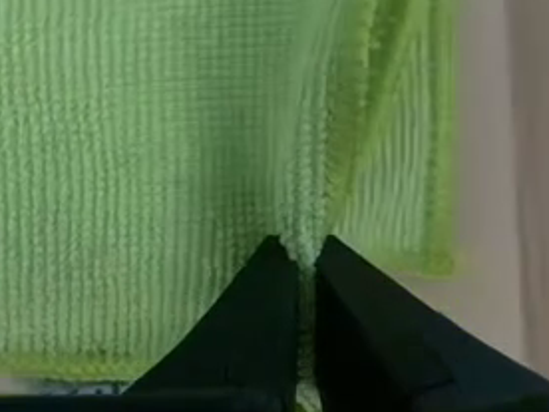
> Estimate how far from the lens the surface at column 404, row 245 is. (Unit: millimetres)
Around 124 mm.
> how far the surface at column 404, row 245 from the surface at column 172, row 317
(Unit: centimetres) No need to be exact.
Around 5 cm, point to point.
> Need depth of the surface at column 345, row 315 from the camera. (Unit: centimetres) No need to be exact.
Depth: 8 cm.
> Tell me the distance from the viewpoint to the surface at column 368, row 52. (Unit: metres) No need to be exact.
It's 0.11 m away.
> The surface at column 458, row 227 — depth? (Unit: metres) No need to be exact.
Close to 0.13 m.
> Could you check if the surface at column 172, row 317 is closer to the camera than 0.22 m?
yes
